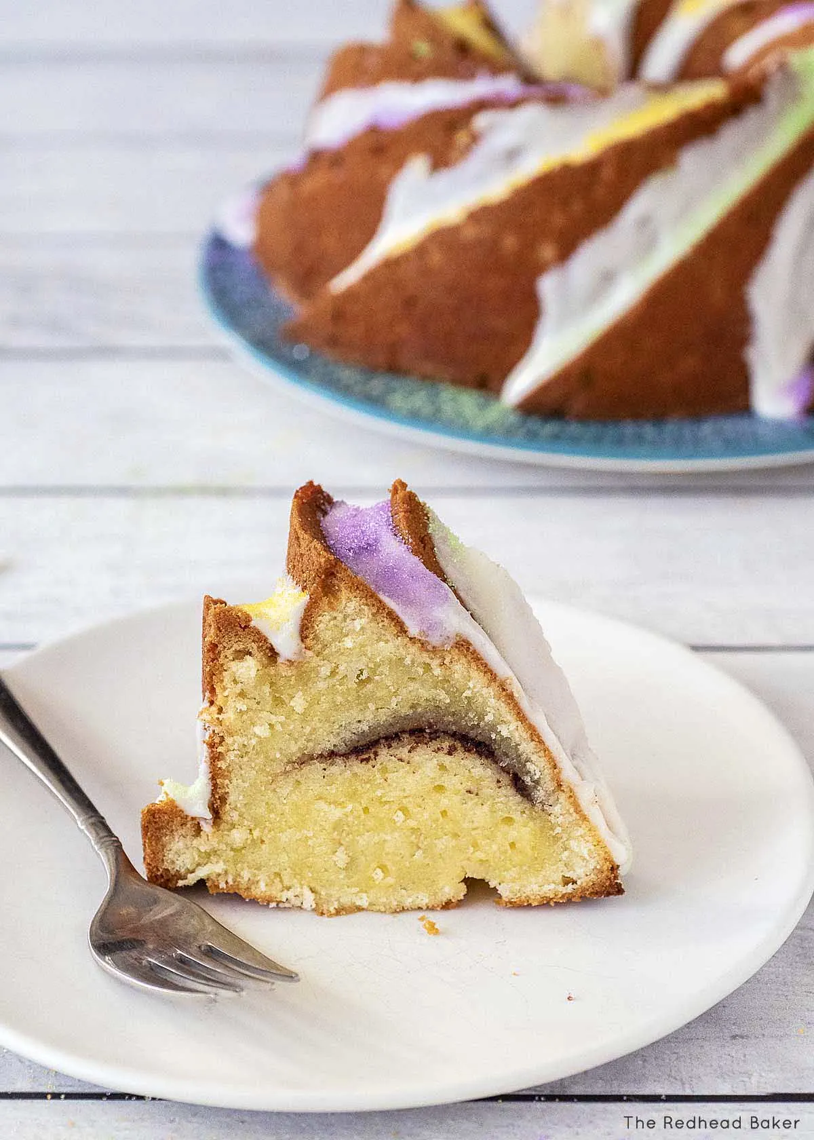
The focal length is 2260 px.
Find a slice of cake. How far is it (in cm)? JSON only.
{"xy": [385, 732], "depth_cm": 45.5}
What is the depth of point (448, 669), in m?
0.447
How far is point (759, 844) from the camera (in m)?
0.447
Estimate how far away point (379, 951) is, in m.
0.433
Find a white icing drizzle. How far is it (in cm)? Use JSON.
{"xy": [530, 675], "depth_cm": 45.2}
